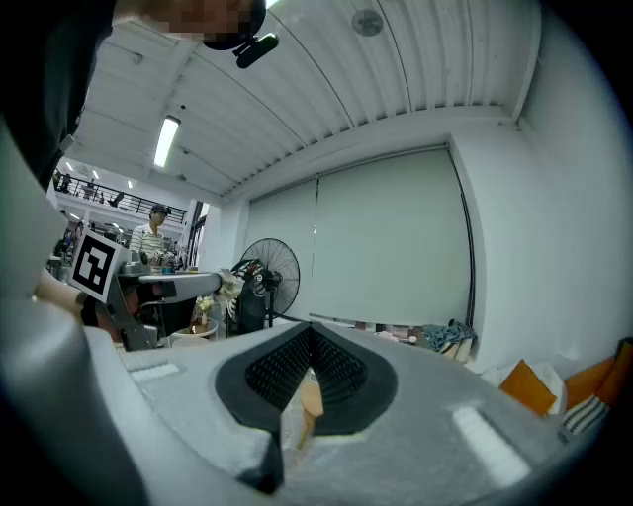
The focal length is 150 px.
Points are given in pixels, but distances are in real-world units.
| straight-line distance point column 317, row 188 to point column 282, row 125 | 1.0 m |
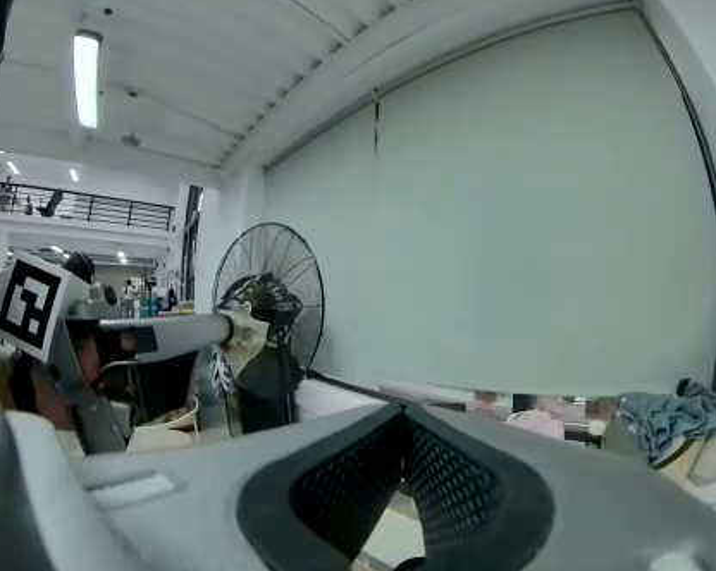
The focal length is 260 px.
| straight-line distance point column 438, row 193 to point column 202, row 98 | 2.4 m |
